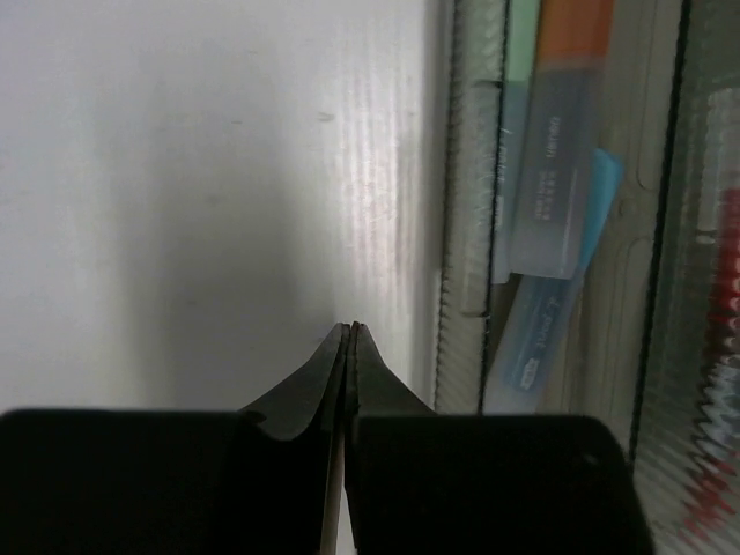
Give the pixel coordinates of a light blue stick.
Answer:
(537,335)

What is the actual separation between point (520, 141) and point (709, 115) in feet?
0.200

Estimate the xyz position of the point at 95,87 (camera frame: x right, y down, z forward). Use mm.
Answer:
(-101, -72, 164)

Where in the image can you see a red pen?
(724, 289)

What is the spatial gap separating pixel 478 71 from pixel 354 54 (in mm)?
48

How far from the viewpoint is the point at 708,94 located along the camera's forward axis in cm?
11.9

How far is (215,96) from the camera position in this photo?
170 millimetres

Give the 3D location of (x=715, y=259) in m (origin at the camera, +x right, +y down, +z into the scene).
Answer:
(0.090, -0.007, 0.117)

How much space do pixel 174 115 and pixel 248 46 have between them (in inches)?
1.49

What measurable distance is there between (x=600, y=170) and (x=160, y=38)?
6.57 inches

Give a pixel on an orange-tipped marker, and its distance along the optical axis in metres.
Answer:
(556, 152), 0.162 metres

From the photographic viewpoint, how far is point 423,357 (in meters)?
0.198

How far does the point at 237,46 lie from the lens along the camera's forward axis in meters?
0.168

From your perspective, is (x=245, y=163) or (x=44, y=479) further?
(x=245, y=163)

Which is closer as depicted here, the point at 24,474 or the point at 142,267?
the point at 24,474

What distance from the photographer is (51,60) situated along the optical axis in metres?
0.161

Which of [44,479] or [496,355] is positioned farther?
[496,355]

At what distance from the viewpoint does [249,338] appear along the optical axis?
0.186 metres

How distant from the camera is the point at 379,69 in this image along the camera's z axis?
6.91 inches

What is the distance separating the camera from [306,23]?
17.0cm
